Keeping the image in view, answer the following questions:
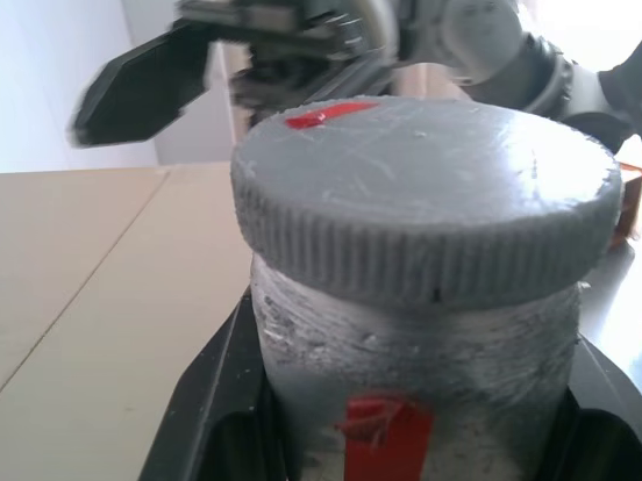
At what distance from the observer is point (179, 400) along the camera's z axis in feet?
0.201

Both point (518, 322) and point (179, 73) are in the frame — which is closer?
point (518, 322)

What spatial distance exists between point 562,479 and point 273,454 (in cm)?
4.1

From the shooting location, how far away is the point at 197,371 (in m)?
0.066

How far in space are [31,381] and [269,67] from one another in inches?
11.23

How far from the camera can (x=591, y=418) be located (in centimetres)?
5.8

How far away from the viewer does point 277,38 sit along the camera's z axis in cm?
15.9

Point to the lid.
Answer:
(422,219)

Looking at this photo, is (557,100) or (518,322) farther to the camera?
(557,100)

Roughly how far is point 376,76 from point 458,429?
0.398 ft

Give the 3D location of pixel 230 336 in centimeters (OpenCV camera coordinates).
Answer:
(-1.4, 1.5, 7.1)

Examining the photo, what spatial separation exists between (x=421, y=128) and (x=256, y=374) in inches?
1.63

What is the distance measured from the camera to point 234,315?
0.076 metres

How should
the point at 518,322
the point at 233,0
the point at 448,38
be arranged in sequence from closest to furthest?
the point at 518,322, the point at 233,0, the point at 448,38

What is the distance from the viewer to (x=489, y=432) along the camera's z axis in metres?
0.057

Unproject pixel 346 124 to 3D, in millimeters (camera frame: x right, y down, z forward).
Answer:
(4, -16, 65)

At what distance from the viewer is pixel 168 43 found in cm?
15.4

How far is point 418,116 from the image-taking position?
6.7 cm
